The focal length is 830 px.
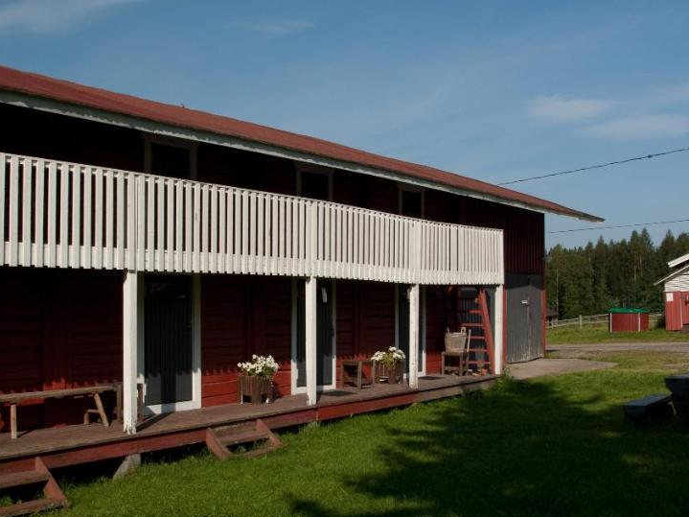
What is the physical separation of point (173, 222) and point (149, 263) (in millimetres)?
734

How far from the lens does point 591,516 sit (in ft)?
24.0

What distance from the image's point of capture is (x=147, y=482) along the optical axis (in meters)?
9.16

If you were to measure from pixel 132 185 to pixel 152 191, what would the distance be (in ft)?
1.14

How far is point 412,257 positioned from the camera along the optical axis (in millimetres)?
14721

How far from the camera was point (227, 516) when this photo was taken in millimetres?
7792

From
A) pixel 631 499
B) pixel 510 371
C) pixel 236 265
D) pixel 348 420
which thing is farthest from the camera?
pixel 510 371

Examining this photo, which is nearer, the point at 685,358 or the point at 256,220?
the point at 256,220

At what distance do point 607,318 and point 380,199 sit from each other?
114 feet

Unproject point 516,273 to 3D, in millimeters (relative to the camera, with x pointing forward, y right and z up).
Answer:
(22114, 4471, -408)

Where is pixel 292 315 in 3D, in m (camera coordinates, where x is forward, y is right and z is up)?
(14.43, -0.91, -0.99)

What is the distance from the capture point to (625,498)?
780cm

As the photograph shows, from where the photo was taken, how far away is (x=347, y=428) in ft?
41.3

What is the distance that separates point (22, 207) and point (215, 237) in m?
2.86

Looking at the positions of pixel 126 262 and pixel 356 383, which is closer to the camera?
pixel 126 262

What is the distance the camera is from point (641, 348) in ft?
88.2

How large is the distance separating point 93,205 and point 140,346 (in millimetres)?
2217

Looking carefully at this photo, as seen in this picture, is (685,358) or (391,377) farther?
(685,358)

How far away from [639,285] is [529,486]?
2658 inches

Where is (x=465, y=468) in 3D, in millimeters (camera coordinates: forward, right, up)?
(9450, 1359, -2377)

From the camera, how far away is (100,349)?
10.9 m

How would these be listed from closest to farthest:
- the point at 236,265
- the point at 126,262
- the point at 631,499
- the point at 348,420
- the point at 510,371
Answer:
the point at 631,499 < the point at 126,262 < the point at 236,265 < the point at 348,420 < the point at 510,371

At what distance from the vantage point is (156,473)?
378 inches
